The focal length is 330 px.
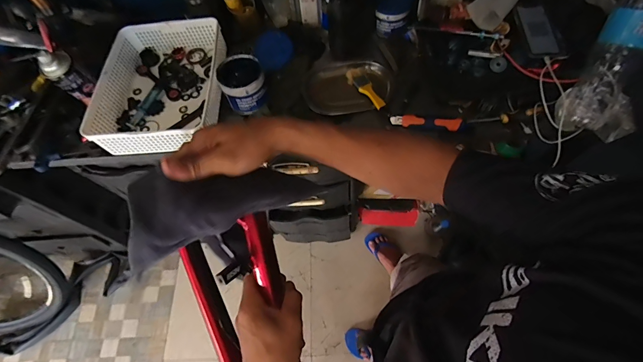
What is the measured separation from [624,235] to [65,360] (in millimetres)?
1890

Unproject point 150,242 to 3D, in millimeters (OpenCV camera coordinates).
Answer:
(-170, 62, 343)

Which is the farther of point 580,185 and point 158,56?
point 158,56

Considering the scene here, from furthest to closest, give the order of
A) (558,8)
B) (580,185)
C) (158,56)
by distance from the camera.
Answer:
(158,56)
(558,8)
(580,185)

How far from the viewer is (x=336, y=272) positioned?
4.895 feet

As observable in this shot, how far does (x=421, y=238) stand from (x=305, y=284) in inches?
21.91

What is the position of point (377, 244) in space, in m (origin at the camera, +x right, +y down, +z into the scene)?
(0.256, 0.283, 1.471)

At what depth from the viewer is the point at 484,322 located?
0.28 metres

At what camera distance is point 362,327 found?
4.507 ft

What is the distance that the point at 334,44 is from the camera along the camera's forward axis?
82.2 centimetres

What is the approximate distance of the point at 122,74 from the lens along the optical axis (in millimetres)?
798

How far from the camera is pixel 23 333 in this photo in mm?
1507

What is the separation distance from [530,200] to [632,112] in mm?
595

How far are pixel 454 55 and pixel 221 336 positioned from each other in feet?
2.42

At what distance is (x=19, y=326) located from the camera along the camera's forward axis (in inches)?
59.27

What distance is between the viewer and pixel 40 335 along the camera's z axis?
4.914ft

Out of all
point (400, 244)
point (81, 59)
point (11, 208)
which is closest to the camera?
point (81, 59)

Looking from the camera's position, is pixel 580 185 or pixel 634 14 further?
pixel 634 14

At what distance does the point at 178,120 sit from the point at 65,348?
1.31 m

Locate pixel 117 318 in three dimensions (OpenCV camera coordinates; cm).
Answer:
(-86.5, 58.5, 147.9)

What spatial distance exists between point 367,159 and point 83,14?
918mm

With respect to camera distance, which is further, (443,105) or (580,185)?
(443,105)

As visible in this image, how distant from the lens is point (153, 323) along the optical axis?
148.2 cm
